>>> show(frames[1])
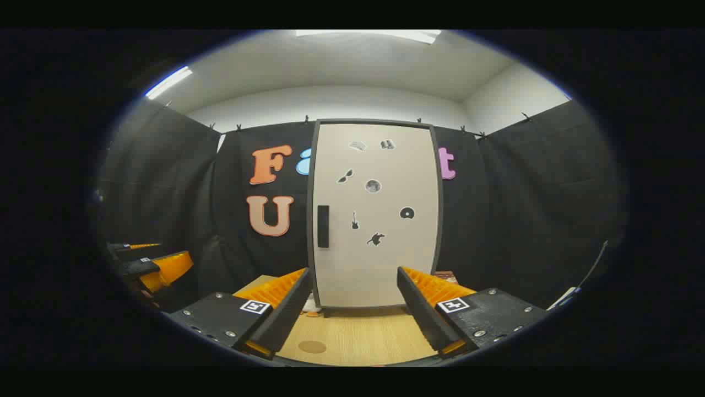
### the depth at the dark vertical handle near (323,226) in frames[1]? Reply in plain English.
It's roughly 46.8 cm from the lens.

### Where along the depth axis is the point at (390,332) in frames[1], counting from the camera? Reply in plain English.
Roughly 42.1 cm from the viewpoint.

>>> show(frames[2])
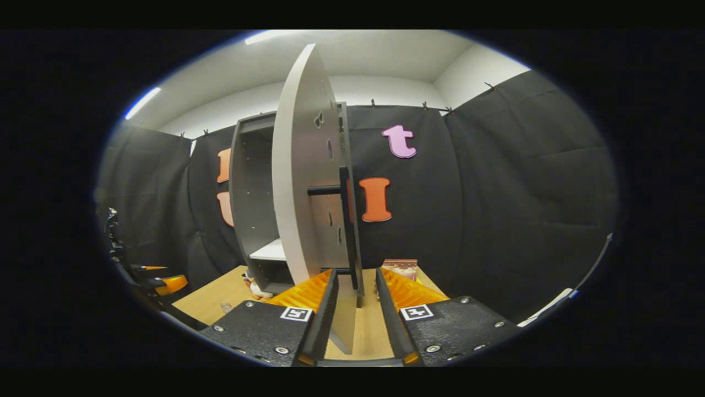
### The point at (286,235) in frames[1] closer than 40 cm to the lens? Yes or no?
no

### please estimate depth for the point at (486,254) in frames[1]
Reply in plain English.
Around 90.3 cm.

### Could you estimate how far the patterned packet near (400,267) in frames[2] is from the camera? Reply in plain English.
It's roughly 74.1 cm from the lens.

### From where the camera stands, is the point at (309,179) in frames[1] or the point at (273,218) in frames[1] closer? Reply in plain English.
The point at (309,179) in frames[1], I think.

